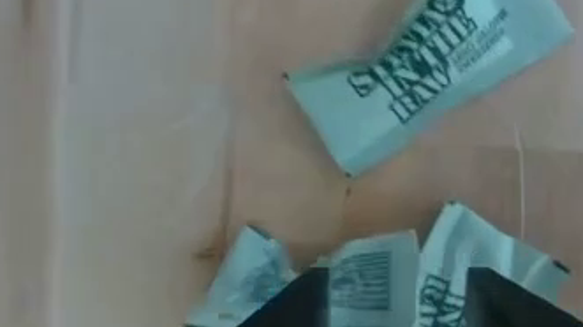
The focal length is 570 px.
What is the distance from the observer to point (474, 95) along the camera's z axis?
0.428 ft

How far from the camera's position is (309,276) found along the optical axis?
100 mm

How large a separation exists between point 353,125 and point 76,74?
0.070 m

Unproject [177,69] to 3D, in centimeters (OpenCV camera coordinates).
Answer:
(-2.7, -2.2, 14.4)

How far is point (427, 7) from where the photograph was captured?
130mm

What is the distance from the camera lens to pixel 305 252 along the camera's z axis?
5.44 inches

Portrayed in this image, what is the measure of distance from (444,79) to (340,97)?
0.95 inches

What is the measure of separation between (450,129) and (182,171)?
2.57 inches

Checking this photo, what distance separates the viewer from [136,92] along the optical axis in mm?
146

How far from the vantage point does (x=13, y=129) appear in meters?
0.152

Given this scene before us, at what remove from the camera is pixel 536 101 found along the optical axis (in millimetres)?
128

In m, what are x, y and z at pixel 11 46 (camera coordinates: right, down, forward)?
(-0.068, -0.029, 0.152)

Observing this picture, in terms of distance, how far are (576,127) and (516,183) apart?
1.9 centimetres

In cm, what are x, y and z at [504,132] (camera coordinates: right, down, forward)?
(5.0, -0.7, 12.9)

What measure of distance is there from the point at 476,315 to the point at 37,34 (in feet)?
0.404

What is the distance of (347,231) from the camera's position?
136 mm

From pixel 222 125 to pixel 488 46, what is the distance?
65 millimetres

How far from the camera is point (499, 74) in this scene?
129mm
